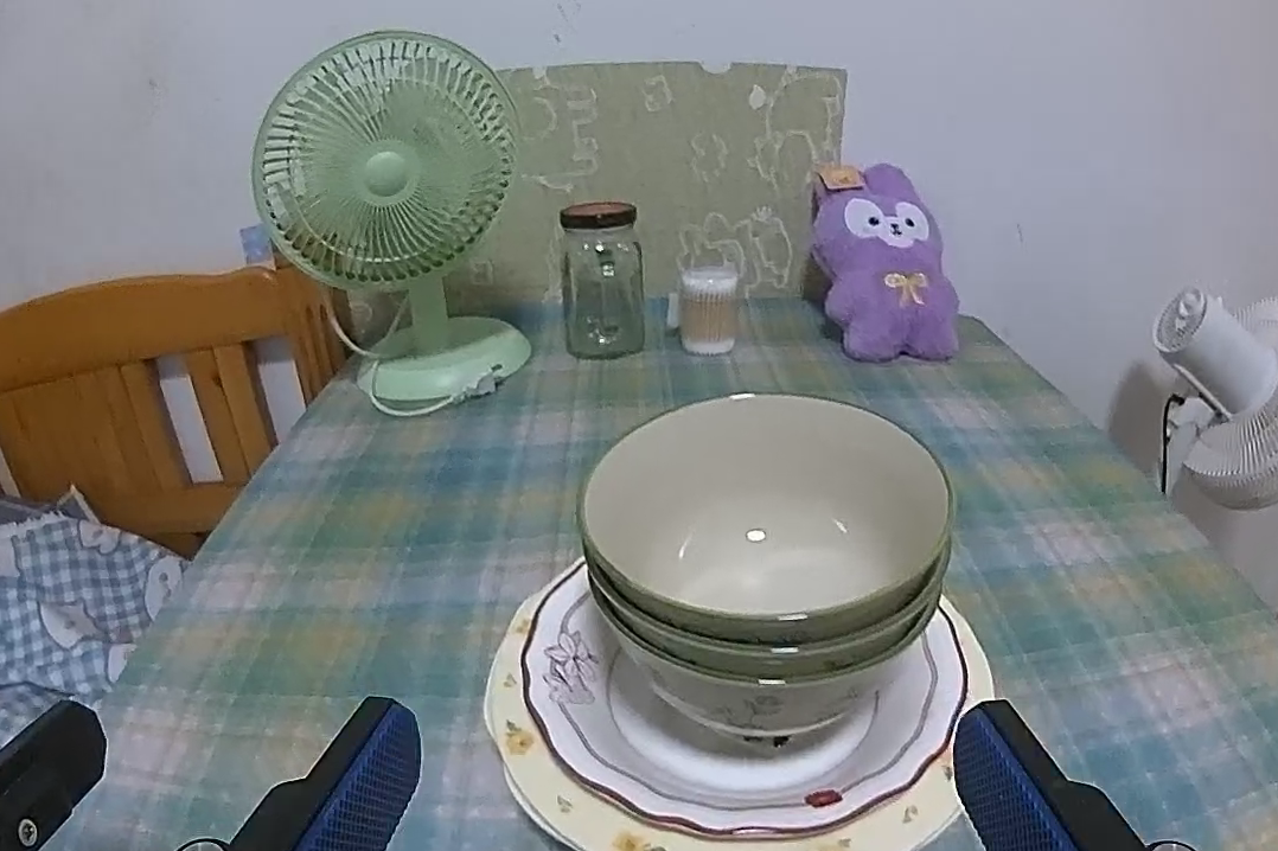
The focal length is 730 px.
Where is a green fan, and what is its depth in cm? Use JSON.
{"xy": [389, 218], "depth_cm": 48.9}
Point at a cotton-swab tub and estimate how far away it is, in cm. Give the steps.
Location: (709, 313)
Opposite edges: (703, 267), (703, 354)
Size in pixels = 354 − 267 = 87 px
True size ≈ 8.3 cm
Distance from the camera = focal length × true size / size in pixels = 730 × 8.3 / 87 = 69.6 cm
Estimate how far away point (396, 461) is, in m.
0.520
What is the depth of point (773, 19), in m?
0.620
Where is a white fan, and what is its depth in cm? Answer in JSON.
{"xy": [1266, 402], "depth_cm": 64.8}
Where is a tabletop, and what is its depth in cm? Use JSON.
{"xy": [407, 526], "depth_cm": 44.9}
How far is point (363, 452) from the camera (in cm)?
53.5
